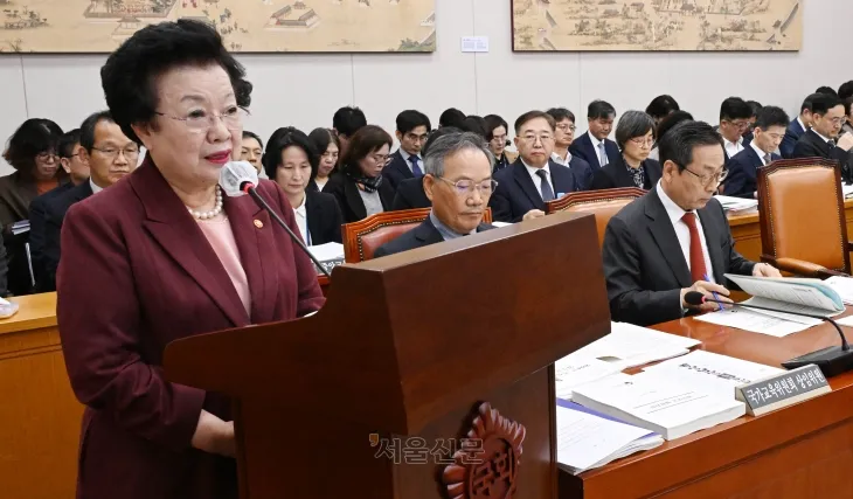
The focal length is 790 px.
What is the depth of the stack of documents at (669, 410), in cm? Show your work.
Opposite edges: (572, 392), (745, 412)
Physical span across the line of sight ≈ 31.6 cm
Span in pixels = sqrt((745 - 572)^2 + (412 - 392)^2) = 174 px
Distance = focal length * physical span / span in pixels = 790 * 31.6 / 174 = 143.5 cm
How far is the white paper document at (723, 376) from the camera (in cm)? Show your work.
Opposite edges: (644, 369), (784, 371)
Physical span across the line of sight ≈ 29.3 cm
Span in pixels = sqrt((784 - 644)^2 + (371 - 369)^2) = 140 px
Distance = focal length * physical span / span in pixels = 790 * 29.3 / 140 = 165.3 cm
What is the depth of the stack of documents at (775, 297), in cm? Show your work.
Opposite edges: (701, 319), (845, 304)
Physical span across the line of sight ≈ 38.8 cm
Span in pixels = sqrt((845 - 701)^2 + (319 - 304)^2) = 145 px
Distance = focal length * physical span / span in pixels = 790 * 38.8 / 145 = 211.4 cm
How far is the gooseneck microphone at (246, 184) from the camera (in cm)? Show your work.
Opposite edges: (243, 160), (327, 276)
Physical span across the line of sight ≈ 21.6 cm
Span in pixels = sqrt((327 - 243)^2 + (276 - 160)^2) = 143 px
Distance = focal length * physical span / span in pixels = 790 * 21.6 / 143 = 119.3 cm
